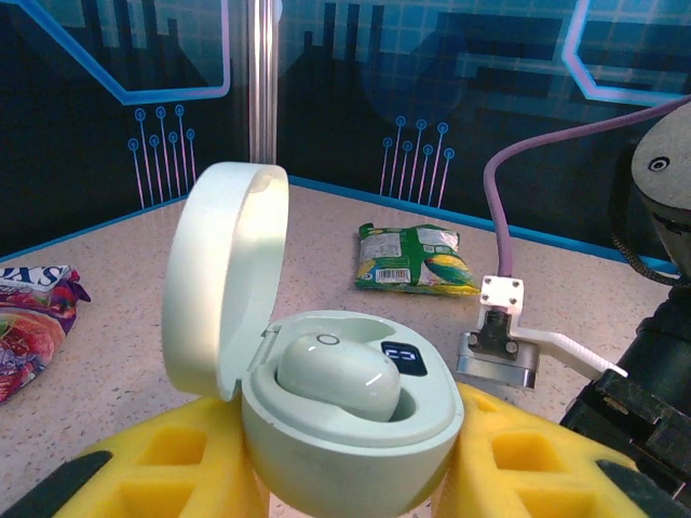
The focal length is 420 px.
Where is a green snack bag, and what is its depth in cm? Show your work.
Location: (416, 259)
Opposite edges: (359, 254), (464, 261)
Apparent size = √((464 − 359)² + (261 − 254)²) = 105 px
Physical size ≈ 11.9 cm
Distance from the camera = focal length × physical size / apparent size = 420 × 11.9 / 105 = 47.6 cm
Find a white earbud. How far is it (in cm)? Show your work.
Location: (347, 375)
Opposite edges: (283, 353), (398, 393)
Apparent size = √((398 − 283)² + (393 − 353)²) = 122 px
Physical size ≈ 2.0 cm
Distance from the camera = focal length × physical size / apparent size = 420 × 2.0 / 122 = 6.9 cm
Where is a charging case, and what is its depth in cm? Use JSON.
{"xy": [332, 463], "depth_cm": 5.8}
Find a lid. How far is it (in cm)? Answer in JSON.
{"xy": [227, 254], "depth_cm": 5.4}
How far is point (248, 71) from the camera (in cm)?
76.8
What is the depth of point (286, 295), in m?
0.430
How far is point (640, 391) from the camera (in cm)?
16.2
